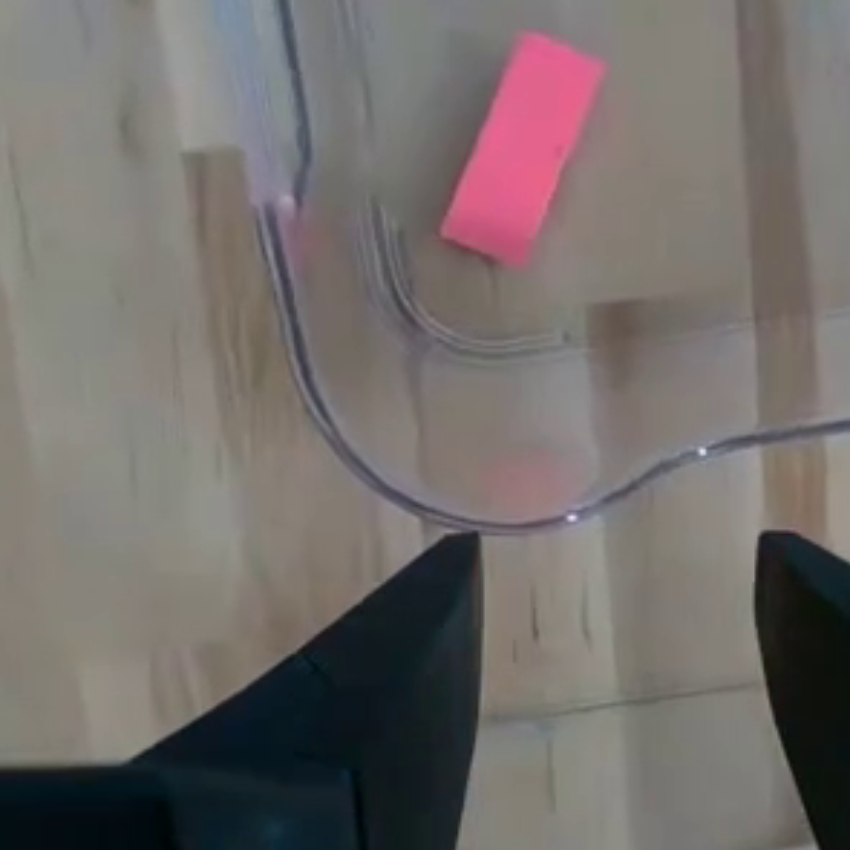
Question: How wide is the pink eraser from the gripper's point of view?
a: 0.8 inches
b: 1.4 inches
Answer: a

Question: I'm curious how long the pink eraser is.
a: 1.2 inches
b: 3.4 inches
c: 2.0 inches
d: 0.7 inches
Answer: c

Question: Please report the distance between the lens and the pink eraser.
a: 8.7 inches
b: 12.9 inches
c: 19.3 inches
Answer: a

